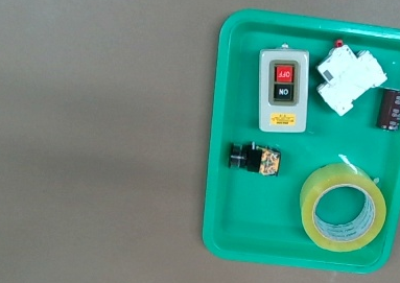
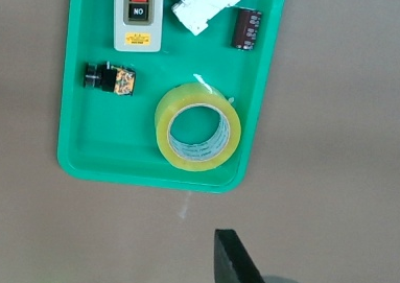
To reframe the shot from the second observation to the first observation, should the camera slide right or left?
left
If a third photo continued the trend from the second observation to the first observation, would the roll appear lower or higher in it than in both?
lower
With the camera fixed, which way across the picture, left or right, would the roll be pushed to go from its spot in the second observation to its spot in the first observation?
right
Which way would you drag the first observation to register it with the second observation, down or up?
up
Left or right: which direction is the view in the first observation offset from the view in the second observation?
left
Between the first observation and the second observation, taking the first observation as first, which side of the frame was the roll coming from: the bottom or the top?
the bottom
